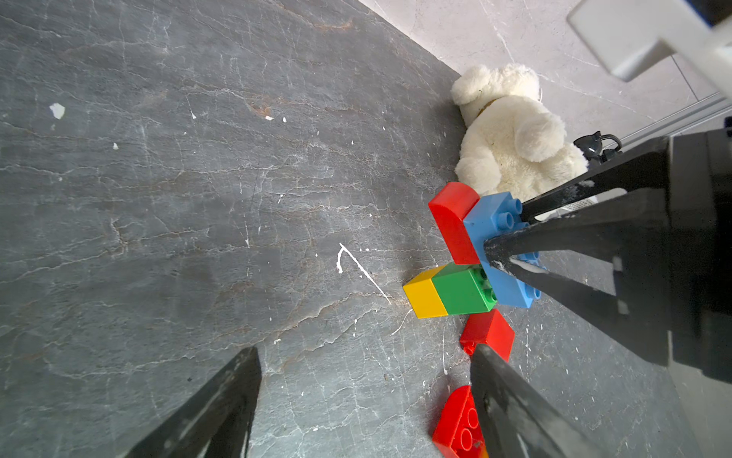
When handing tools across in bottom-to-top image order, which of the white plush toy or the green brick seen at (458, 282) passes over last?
the white plush toy
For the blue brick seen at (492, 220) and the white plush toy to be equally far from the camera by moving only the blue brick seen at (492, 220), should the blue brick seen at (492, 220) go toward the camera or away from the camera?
away from the camera
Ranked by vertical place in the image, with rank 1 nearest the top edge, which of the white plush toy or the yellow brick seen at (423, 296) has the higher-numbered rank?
the yellow brick
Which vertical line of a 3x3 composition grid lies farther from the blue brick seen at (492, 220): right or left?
left
